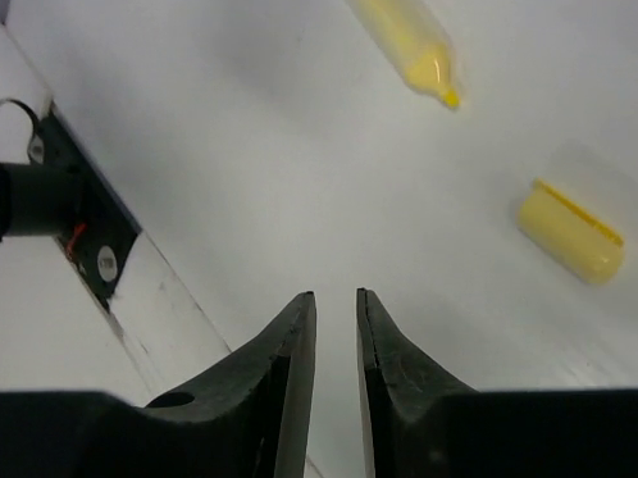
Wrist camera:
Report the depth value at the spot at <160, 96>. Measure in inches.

15.2 in.

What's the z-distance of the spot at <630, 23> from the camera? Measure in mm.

178 mm.

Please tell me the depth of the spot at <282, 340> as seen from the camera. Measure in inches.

4.0 in.

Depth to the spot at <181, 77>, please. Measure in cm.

36.7 cm.

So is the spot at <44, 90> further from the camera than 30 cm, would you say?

Yes.

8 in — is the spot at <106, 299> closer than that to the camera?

No.

